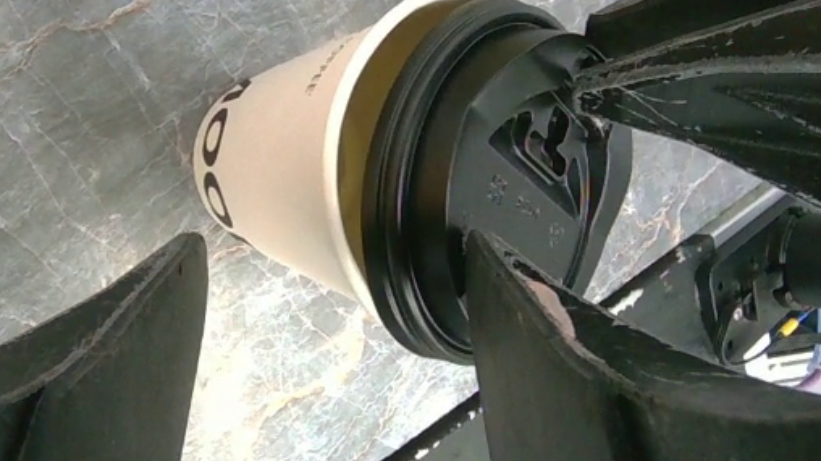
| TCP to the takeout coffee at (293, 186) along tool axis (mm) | 18 |
